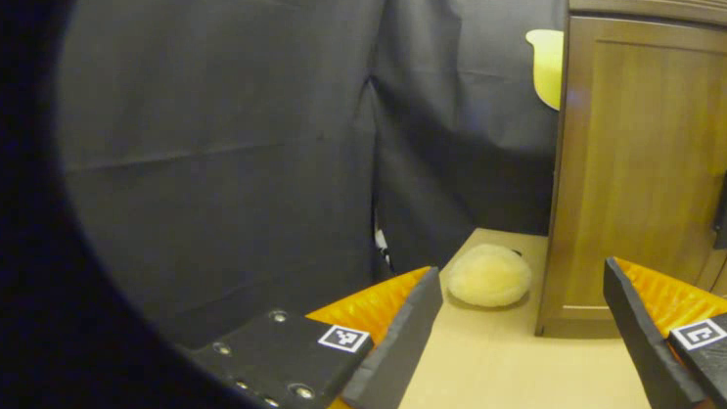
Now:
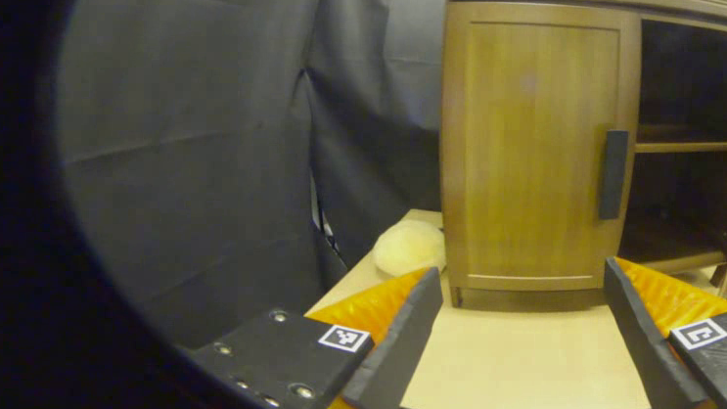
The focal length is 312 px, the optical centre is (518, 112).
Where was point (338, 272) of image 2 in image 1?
hidden
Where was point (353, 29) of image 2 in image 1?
[421, 32]
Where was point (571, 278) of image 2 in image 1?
hidden
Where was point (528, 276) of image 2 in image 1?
hidden
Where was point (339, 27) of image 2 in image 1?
[406, 29]
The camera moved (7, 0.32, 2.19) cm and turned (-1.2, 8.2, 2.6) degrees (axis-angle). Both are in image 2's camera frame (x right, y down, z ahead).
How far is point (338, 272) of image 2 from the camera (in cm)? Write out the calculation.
In image 1: hidden, so can't triangulate
Depth by eye ≈ 85.3 cm
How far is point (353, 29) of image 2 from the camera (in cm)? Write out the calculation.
In image 1: (421, 32)
Lens distortion: too large to triangulate
Depth by eye ≈ 91.7 cm
